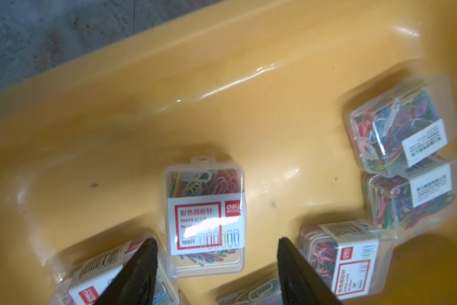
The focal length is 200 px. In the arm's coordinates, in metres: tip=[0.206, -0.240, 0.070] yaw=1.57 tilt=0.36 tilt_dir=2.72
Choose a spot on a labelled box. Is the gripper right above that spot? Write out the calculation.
Labelled box: at (205, 194)
Spot straight below the gripper: (210, 214)
Offset right in the image ≈ -0.002 m
Offset up in the image ≈ 0.011 m
Image right, in the arm's axes = (cos(yaw), sin(yaw)) = (cos(1.57), sin(1.57)) = (0.001, 1.000)
Image up, in the arm's axes = (-sin(yaw), cos(yaw)) = (-1.000, 0.001)
Move = offset right · image right + offset up · image up = -0.002 · (0.001, 1.000) + 0.011 · (-1.000, 0.001) = (-0.011, -0.002) m
Goal = tip + move = (0.206, -0.240) + (-0.011, -0.002) = (0.195, -0.242) m
Length of the move = √((-0.011)² + (-0.002)²) = 0.011 m
Lined up (within 0.02 m)? 0.011 < 0.02, so yes
